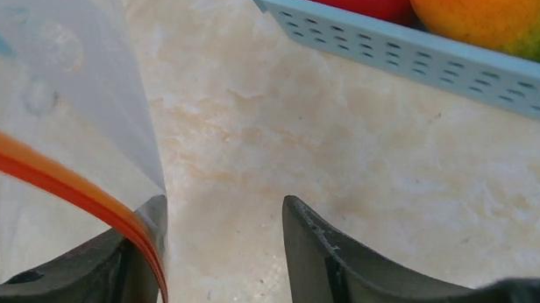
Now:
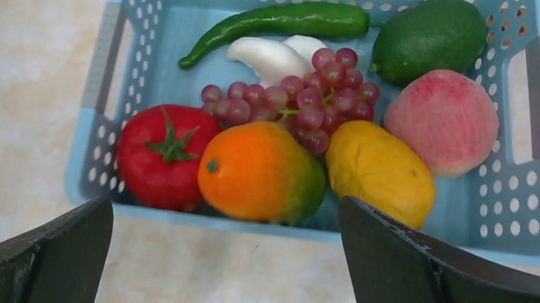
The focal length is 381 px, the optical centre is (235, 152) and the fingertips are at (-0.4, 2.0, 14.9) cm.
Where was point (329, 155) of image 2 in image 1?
out of view
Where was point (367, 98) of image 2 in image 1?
out of view
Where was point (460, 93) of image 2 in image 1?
out of view
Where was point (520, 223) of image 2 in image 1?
out of view
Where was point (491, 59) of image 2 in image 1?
out of view
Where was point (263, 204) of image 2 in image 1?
[505, 13]
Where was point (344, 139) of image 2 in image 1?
out of view
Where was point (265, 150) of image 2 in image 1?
out of view
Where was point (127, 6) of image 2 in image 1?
out of view
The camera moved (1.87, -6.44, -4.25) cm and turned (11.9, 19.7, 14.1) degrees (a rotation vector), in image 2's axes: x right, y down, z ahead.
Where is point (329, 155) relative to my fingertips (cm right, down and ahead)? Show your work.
Match in image 1: out of view, so can't triangulate
Estimated depth ≈ 26.8 cm
Right of the camera = (x − centre x) × depth / focal length = (329 − 235) × 26.8 / 381 = 6.6 cm
Down from the camera = (y − centre y) × depth / focal length = (155 − 152) × 26.8 / 381 = 0.2 cm
Offset = (right, down, depth) − fingertips = (6.6, 0.2, 26.8) − (-0.4, 2.0, 14.9) = (7.0, -1.8, 11.9) cm
Between the fingers? no
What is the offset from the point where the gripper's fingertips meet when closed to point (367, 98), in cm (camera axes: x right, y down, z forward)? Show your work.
Match in image 1: out of view, so can't triangulate
Estimated depth ≈ 28.9 cm
Right of the camera = (x − centre x) × depth / focal length = (367 − 235) × 28.9 / 381 = 10.0 cm
Down from the camera = (y − centre y) × depth / focal length = (98 − 152) × 28.9 / 381 = -4.1 cm
Offset = (right, down, depth) − fingertips = (10.0, -4.1, 28.9) − (-0.4, 2.0, 14.9) = (10.4, -6.1, 14.0) cm
Between the fingers? no
